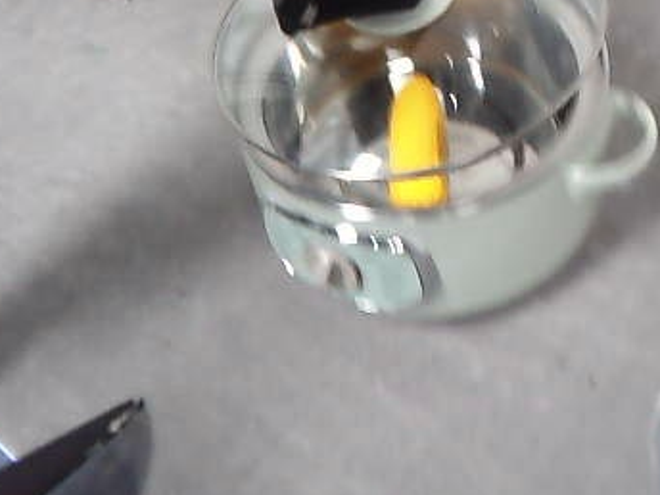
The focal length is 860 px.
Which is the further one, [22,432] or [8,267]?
[8,267]

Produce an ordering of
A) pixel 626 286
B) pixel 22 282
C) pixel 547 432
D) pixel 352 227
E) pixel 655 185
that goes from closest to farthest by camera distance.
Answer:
pixel 352 227 → pixel 547 432 → pixel 626 286 → pixel 655 185 → pixel 22 282

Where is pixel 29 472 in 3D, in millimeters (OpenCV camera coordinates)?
(-34, 26, 104)

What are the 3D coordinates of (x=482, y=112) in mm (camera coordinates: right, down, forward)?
(110, -98, 620)

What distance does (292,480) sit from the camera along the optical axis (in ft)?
1.79

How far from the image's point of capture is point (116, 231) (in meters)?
0.69

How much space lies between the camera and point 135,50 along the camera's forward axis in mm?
796

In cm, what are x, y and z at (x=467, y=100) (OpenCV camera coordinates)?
(10.0, -10.7, 62.2)

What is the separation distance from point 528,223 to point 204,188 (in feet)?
0.95

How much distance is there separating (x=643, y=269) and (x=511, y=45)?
17.9 cm

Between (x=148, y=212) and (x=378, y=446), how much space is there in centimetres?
27.0

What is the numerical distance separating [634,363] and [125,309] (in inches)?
14.11

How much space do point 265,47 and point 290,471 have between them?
0.917 feet

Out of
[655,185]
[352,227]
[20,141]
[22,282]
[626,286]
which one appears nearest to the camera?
[352,227]

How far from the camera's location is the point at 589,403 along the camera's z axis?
0.54 meters

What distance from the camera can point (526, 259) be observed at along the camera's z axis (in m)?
0.53

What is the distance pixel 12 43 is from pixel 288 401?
1.521ft

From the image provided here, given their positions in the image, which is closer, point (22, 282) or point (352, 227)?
point (352, 227)

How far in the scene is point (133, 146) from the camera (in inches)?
28.76

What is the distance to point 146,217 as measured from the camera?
0.69 m

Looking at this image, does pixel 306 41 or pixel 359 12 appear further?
pixel 306 41

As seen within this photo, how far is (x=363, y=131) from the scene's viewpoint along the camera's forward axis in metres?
0.64

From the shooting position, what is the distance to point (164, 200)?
0.69 metres
